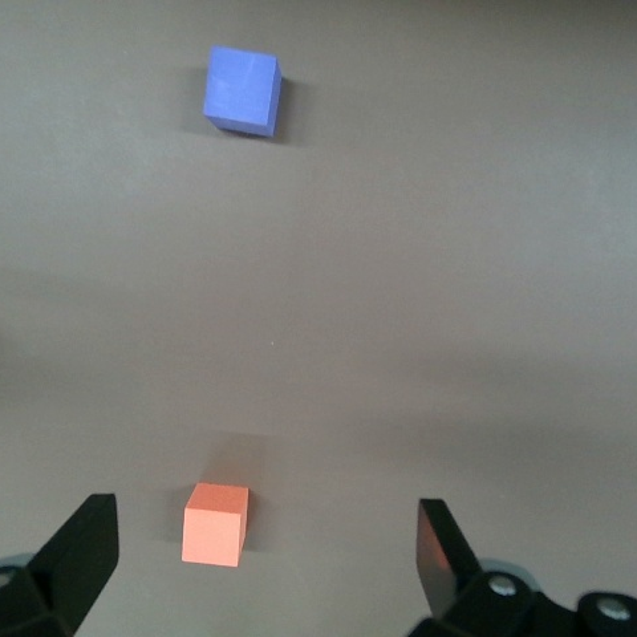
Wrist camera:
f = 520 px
1. What's the approach-axis offset to the blue block from the fingertips (inches)? Number only.
13.0
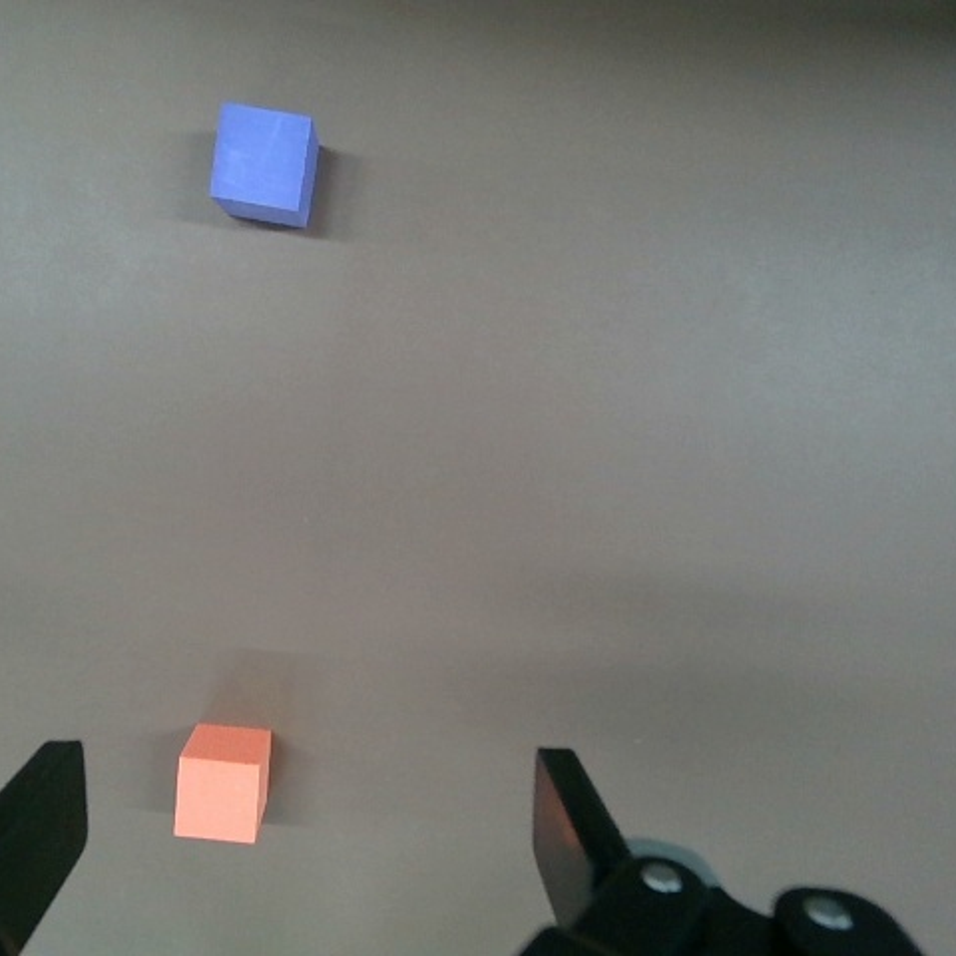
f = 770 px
2. What's the approach-axis offset to the blue block from the fingertips (inches)? Number only.
14.6
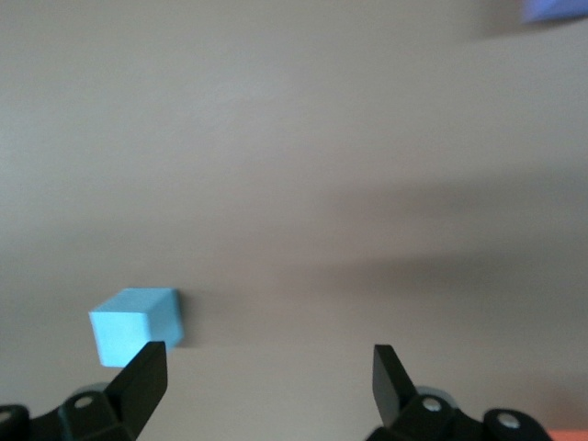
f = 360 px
3. What's the approach-axis offset to the blue block at (140, 316) from the fingertips (inches)? Number only.
6.8
